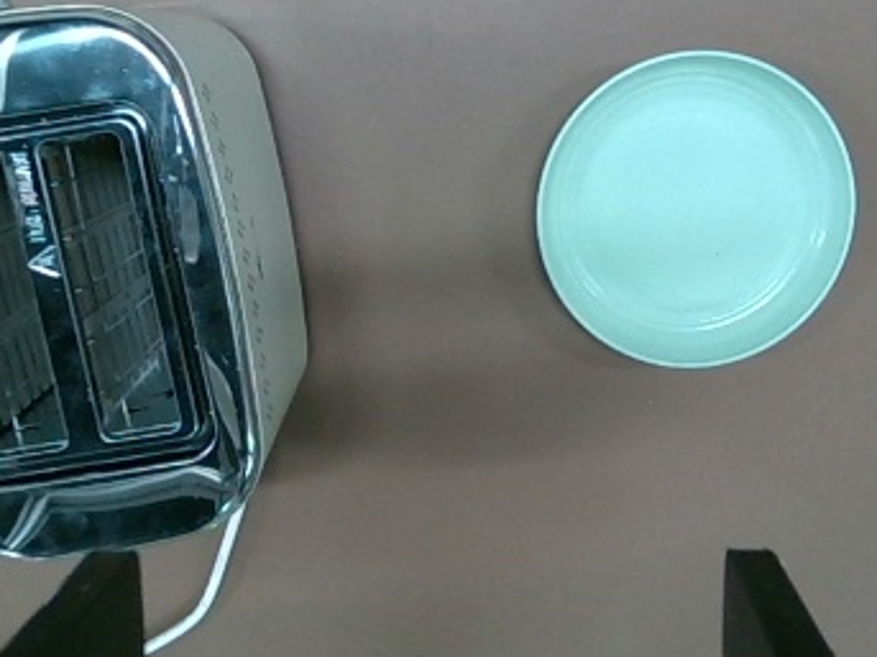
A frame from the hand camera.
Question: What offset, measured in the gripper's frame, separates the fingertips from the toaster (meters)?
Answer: 0.188m left, then 0.038m up, then 0.299m forward

